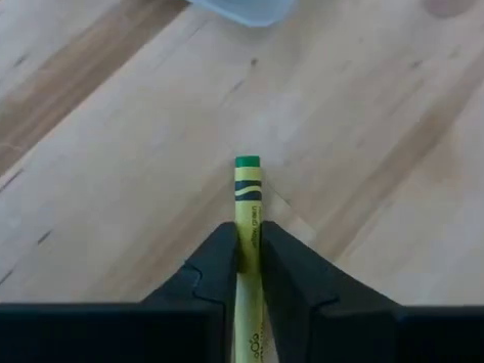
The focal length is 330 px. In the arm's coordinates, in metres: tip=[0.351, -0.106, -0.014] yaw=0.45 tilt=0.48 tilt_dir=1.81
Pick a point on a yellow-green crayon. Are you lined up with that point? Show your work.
Yellow-green crayon: at (247, 199)
Going straight down, the gripper lands at: (251, 240)
Gap right in the image ≈ -0.003 m
Gap up in the image ≈ 0.012 m
Image right, in the arm's axes = (cos(yaw), sin(yaw)) = (cos(0.45), sin(0.45)) = (0.900, 0.435)
Image up, in the arm's axes = (-sin(yaw), cos(yaw)) = (-0.435, 0.900)
Move = gap right * image right + gap up * image up = -0.003 * (0.900, 0.435) + 0.012 * (-0.435, 0.900) = (-0.008, 0.009) m
Goal = tip + move = (0.351, -0.106) + (-0.008, 0.009) = (0.343, -0.097) m
Length of the move = sqrt((-0.008)^2 + 0.009^2) = 0.012 m
Lined up (within 0.02 m)? 0.012 < 0.02, so yes
